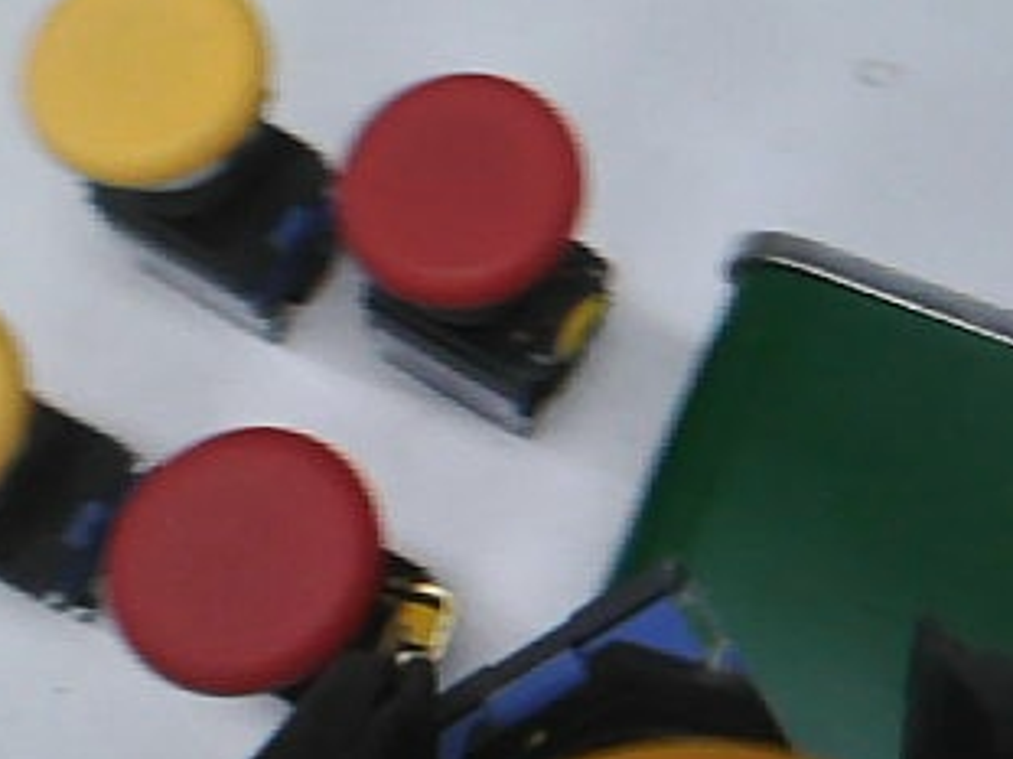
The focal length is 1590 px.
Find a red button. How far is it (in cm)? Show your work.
Pixel: (245, 555)
Endpoints: (109, 560), (379, 560)
Span in pixels = 379 - 109 = 270 px
Physical span ≈ 3.7 cm
Distance from the camera = focal length × physical span / span in pixels = 1590 × 3.7 / 270 = 21.8 cm
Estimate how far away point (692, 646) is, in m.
0.128
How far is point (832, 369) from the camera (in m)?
0.237
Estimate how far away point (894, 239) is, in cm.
31.8
